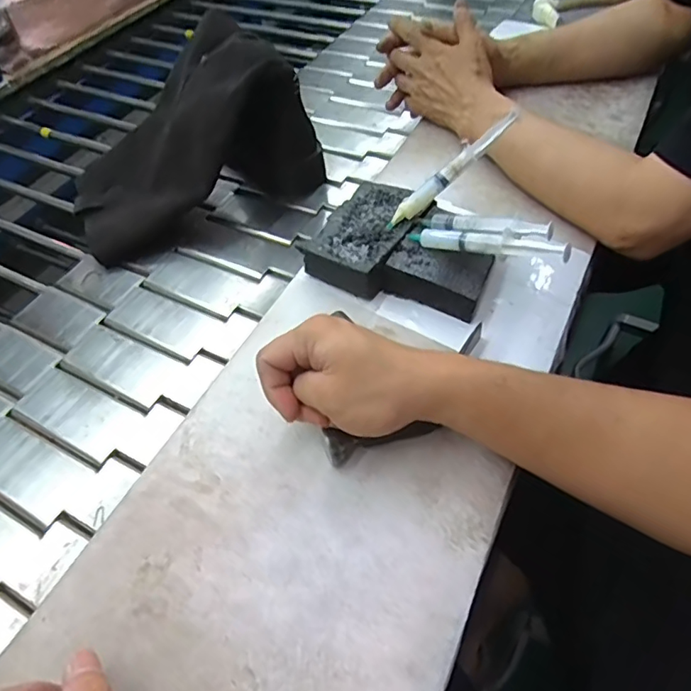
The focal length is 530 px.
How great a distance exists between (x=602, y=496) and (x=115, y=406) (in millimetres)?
424

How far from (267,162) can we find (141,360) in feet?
0.96

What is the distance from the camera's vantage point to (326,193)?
0.70m

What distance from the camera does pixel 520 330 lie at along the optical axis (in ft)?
1.53

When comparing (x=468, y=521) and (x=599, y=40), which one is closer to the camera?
(x=468, y=521)

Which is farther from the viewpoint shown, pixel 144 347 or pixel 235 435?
pixel 144 347

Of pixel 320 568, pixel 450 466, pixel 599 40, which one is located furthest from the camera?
pixel 599 40

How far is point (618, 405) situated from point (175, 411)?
37.4cm

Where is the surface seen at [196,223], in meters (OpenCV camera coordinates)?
(-0.189, -0.155, 0.675)

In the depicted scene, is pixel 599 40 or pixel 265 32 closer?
pixel 599 40

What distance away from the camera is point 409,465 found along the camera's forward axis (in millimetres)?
394

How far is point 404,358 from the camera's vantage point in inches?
13.62

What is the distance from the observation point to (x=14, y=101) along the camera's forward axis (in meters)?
0.92

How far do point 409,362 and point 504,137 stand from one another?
327 millimetres

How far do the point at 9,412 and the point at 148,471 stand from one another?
0.21 m

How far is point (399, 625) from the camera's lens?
332 millimetres

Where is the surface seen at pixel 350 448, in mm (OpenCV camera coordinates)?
(4, 75, 384)

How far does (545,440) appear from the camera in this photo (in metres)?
0.34

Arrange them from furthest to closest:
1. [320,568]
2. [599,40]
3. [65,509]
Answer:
[599,40] > [65,509] > [320,568]

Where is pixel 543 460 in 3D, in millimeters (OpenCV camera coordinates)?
(131, 75, 349)

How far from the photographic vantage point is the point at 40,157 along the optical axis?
32.19 inches

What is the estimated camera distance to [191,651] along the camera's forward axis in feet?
1.07

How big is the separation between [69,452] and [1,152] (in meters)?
0.60
